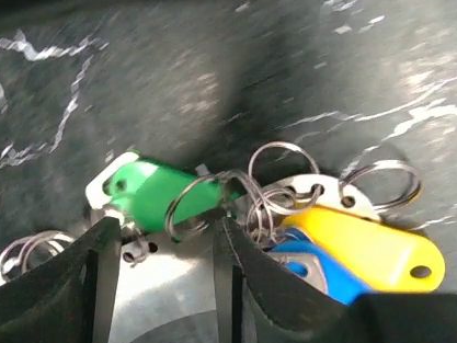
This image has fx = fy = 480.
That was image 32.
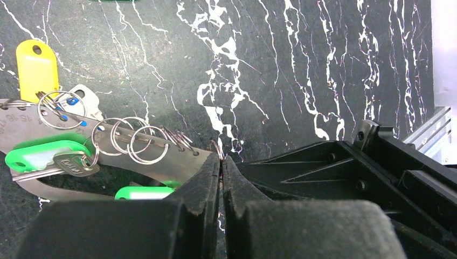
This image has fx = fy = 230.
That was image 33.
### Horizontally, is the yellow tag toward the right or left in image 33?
left

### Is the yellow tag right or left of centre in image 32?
right

